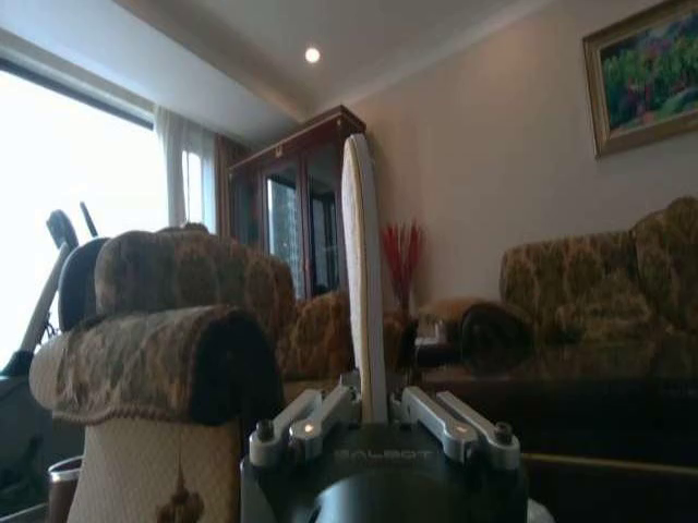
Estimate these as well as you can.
Tell me how far it is between point column 554, row 410 and point column 172, row 410. (Unit: metres)
Around 0.75 m.

Would you say point column 598, row 149 sits under 4 m away from the camera?
yes

What's the distance to point column 118, row 265 from the camera position, in metres?
Roughly 1.23 m from the viewpoint.

How far off is point column 94, row 257 from whoever took this picture, in metres?
The camera is 1.30 m from point column 94, row 257.

